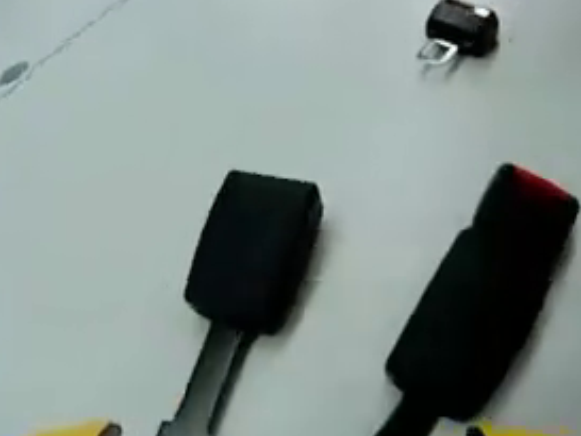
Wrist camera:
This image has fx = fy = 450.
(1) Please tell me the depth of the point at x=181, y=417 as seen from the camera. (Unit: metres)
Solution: Depth: 0.184m.
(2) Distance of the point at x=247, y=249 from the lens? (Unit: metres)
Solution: About 0.207m.
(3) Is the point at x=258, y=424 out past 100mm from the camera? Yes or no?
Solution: Yes.
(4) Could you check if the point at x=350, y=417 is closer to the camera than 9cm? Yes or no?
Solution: No.
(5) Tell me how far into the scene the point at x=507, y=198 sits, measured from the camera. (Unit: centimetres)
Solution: That's 20.5cm.
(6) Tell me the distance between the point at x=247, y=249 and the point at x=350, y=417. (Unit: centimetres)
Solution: It's about 8.9cm.
